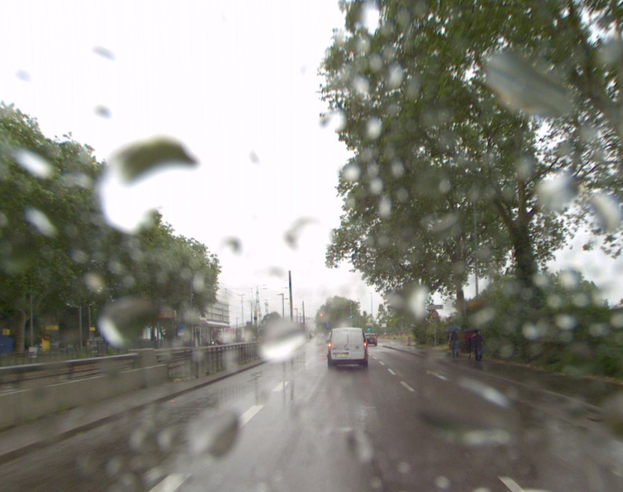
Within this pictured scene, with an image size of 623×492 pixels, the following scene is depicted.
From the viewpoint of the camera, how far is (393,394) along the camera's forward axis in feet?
37.5

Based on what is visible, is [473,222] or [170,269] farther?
[170,269]

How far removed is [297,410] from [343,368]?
12.9 metres

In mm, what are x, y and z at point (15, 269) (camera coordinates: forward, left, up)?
(40515, 21211, -1853)

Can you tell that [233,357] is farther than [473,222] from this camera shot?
No

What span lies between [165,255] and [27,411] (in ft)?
197

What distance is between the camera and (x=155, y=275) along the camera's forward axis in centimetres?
6528

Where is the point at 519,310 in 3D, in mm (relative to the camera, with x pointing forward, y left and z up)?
(22911, -9016, -2762)

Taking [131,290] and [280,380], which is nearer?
[280,380]

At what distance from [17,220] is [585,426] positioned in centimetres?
3763

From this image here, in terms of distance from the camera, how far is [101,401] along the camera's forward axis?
9701mm

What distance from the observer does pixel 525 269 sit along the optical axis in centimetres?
2318

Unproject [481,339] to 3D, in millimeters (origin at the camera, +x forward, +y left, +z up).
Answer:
(25396, -8195, -4464)

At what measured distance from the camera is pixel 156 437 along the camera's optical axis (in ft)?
21.4

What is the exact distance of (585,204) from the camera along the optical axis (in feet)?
90.0

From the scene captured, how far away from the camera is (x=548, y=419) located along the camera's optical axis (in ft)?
25.6

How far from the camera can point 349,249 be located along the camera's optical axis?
4987 cm

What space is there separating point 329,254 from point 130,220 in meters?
18.0

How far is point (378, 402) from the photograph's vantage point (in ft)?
33.1

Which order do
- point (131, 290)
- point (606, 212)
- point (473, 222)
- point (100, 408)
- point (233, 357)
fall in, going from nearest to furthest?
point (100, 408)
point (233, 357)
point (606, 212)
point (473, 222)
point (131, 290)

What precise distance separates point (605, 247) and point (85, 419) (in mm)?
22509

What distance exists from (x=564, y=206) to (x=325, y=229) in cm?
2891

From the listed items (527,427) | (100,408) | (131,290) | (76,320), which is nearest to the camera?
(527,427)
